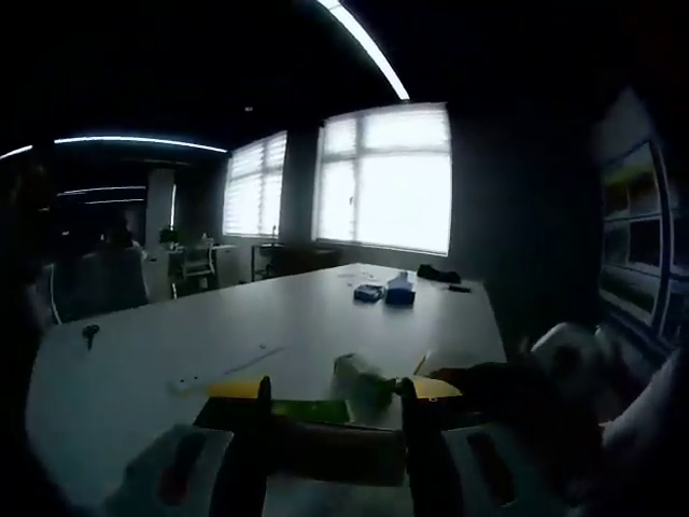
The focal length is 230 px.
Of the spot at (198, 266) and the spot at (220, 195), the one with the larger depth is the spot at (220, 195).
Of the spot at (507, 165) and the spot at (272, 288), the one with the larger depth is the spot at (507, 165).
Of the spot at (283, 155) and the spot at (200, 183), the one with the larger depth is the spot at (200, 183).
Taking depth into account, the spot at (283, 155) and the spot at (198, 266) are 7.2 ft apart.
